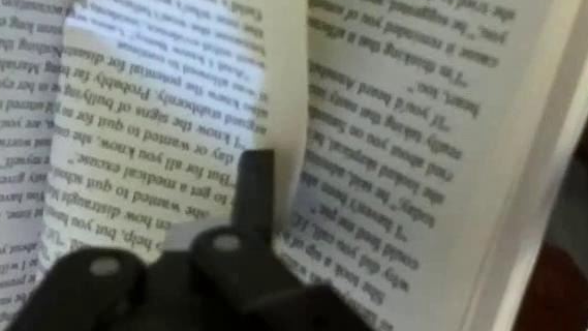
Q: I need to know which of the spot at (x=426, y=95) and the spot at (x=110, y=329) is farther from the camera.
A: The spot at (x=426, y=95).
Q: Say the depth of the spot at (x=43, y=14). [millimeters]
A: Roughly 201 mm.
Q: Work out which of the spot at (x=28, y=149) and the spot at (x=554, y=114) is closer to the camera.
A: The spot at (x=554, y=114).
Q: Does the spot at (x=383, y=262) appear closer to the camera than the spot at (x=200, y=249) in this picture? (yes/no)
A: No.
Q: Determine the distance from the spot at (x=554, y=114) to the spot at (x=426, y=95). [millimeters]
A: Roughly 28 mm.
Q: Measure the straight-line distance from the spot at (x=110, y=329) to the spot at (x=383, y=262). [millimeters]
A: Roughly 76 mm.
